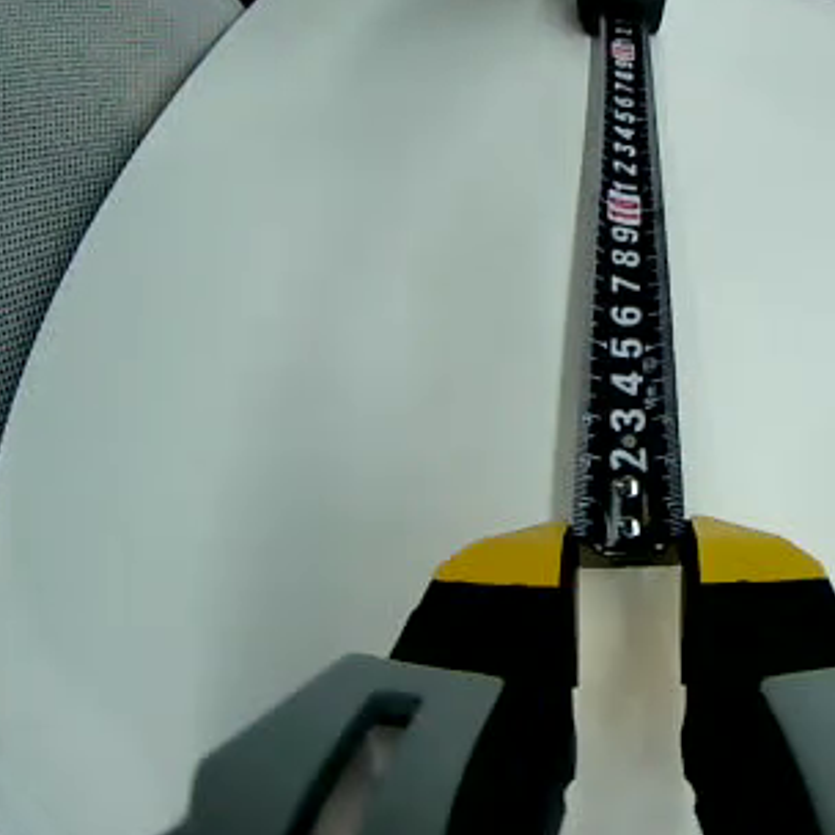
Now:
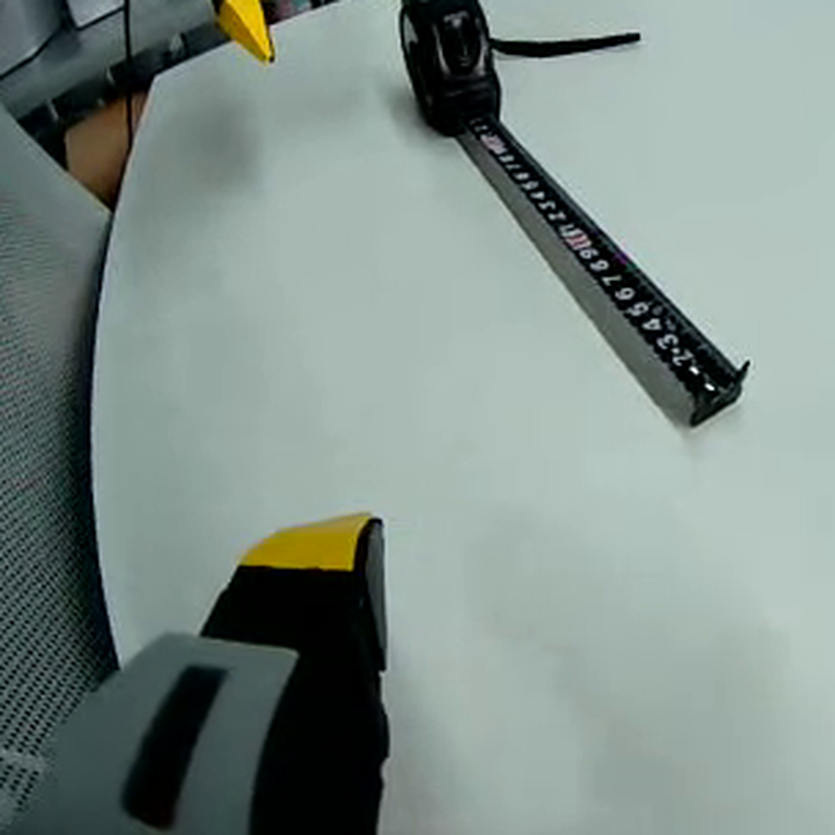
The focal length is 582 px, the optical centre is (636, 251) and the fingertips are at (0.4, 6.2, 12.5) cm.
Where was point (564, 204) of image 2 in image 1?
[647, 157]
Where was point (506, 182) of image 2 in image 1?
[600, 103]
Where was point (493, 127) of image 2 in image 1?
[636, 35]
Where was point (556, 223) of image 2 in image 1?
[615, 176]
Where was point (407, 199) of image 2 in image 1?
[494, 86]
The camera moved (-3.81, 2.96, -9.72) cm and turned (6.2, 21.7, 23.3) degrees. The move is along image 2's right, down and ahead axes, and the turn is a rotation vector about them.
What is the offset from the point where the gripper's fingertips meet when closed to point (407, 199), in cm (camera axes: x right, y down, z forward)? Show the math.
In image 1: (494, 86)
Lens distortion: small
Corrected for the turn = (494, 86) rotated by (-6.2, -21.7, -23.3) degrees = (179, 256)
Shift in x = 179 - 407 = -228 px
Pixels from centre = 179 - 636 = -457 px
Depth = (focal length * move right - pixels from centre * move ahead) / shift = (582 * (-3.81) - (-457) * (-9.72)) / (-228) = (-2217.42 - 4442.04) / (-228) = -6659.46 / (-228) = 29.2 cm
Right of the camera ~ -12.2 cm
Down from the camera ~ -2.8 cm
Offset = (right, down, depth) - fingertips = (-12.2, -2.8, 29.2) - (0.4, 6.2, 12.5) = (-12.6, -9.0, 16.7) cm
Between the fingers? no
